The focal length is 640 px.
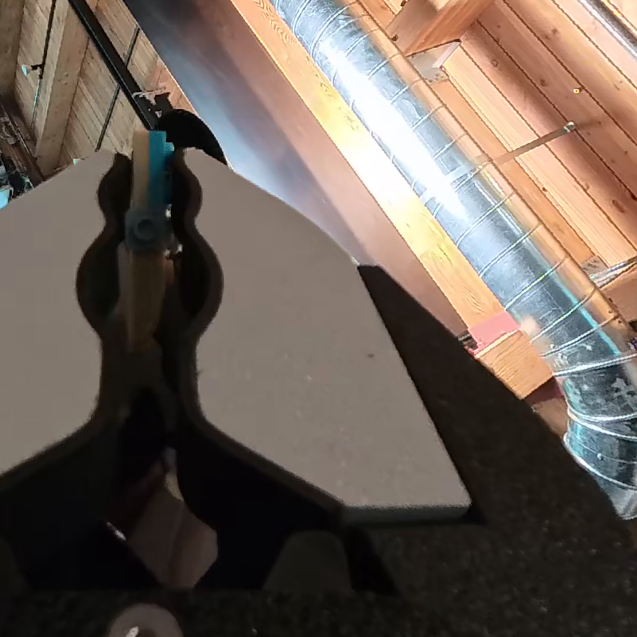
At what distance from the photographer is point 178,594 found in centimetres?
5.6

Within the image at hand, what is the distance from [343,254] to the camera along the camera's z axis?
0.100 meters

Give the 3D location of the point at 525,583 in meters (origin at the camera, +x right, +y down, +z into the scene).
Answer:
(0.016, 0.022, 0.069)

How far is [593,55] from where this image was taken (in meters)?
2.540

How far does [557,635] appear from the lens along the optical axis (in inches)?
2.59

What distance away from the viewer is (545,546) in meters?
0.072

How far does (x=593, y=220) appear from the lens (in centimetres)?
284.0

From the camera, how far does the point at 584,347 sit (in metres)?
2.168

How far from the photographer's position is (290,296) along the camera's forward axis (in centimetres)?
9.1

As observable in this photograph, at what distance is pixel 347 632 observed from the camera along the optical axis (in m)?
0.057
